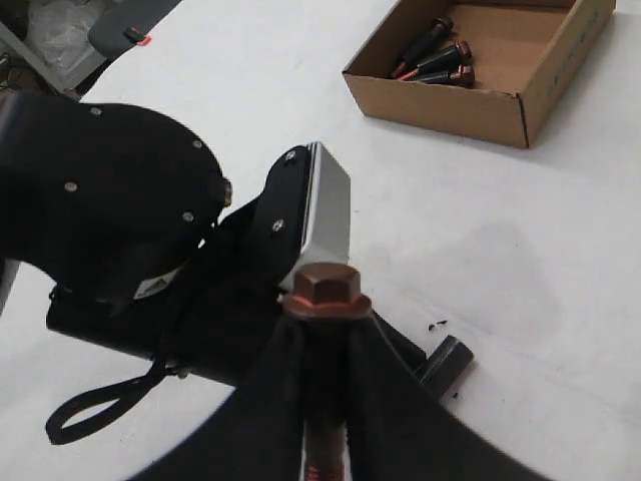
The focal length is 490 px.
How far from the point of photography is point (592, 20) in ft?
1.07

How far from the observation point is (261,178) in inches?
16.81

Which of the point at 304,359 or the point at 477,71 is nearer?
the point at 304,359

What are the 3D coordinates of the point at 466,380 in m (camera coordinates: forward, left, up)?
(0.260, -0.073, -0.084)

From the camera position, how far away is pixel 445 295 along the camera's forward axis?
28.9cm

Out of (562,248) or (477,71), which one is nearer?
(562,248)

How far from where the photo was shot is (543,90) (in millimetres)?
306

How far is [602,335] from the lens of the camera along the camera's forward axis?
0.800 feet

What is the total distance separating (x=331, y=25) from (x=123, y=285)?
407 millimetres

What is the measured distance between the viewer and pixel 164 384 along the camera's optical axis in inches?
13.42

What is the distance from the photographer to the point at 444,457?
0.07m

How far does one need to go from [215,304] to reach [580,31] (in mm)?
286

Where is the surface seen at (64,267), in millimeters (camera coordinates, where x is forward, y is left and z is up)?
(161, 86, -15)

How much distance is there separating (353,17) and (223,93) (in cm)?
15.6

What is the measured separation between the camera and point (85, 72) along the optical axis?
2077mm

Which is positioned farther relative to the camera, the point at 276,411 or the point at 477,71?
the point at 477,71

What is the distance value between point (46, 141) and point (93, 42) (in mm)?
1654

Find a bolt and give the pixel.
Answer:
(325, 293)
